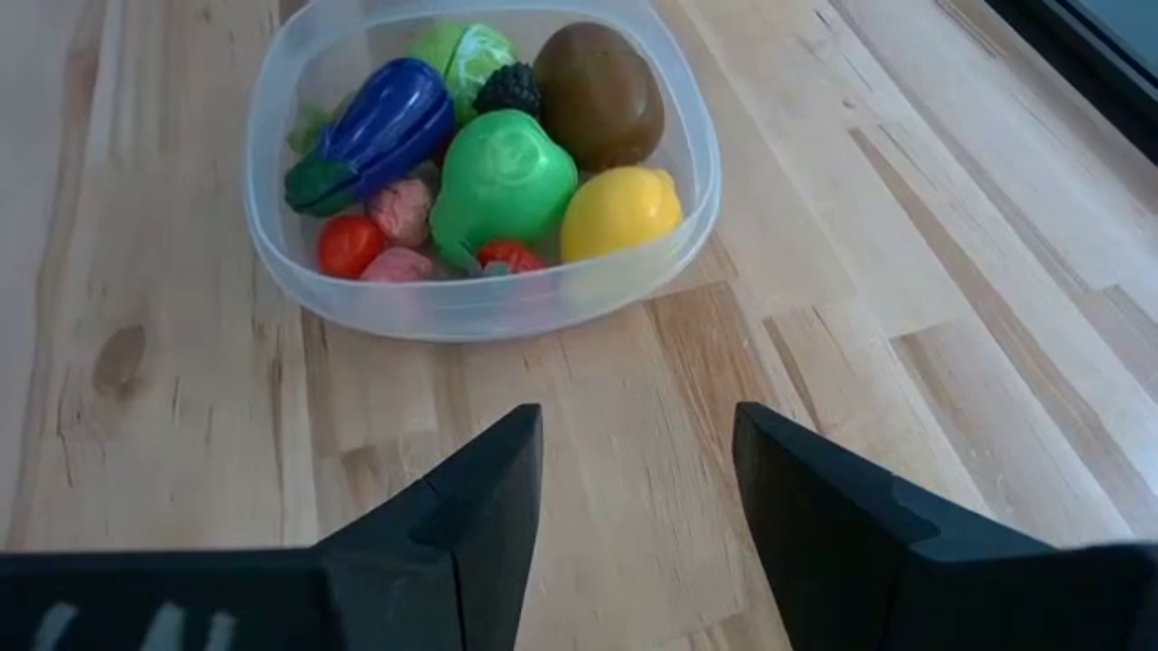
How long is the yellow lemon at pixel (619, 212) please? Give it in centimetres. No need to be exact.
4 centimetres

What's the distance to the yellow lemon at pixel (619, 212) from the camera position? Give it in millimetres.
206 millimetres

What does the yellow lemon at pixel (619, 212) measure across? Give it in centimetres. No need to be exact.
3 centimetres

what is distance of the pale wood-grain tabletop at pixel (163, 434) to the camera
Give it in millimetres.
203 millimetres

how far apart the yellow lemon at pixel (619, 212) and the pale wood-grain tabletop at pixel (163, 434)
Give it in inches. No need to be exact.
7 inches

